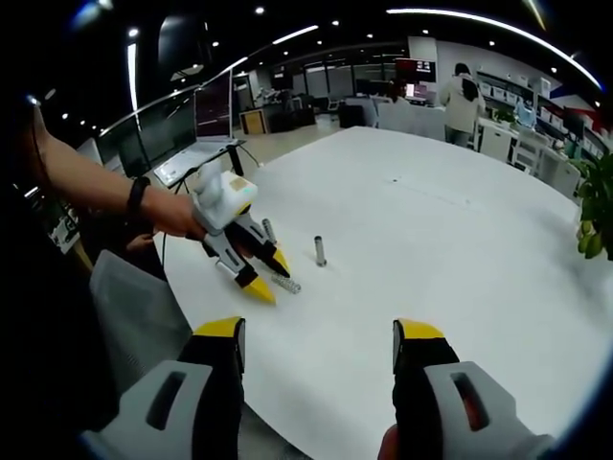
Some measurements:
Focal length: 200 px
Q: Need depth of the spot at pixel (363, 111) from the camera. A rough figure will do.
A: The distance from the camera to the spot at pixel (363, 111) is 3.82 meters.
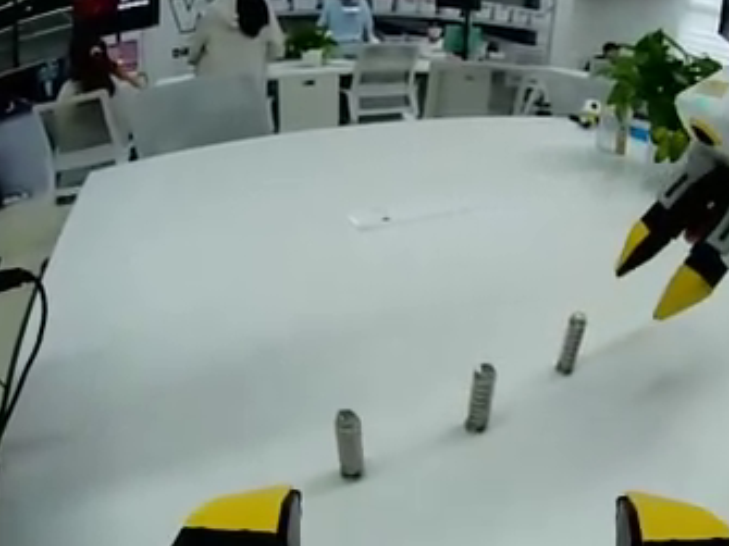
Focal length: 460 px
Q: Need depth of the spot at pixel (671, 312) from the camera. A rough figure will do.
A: The distance from the camera to the spot at pixel (671, 312) is 0.28 meters.
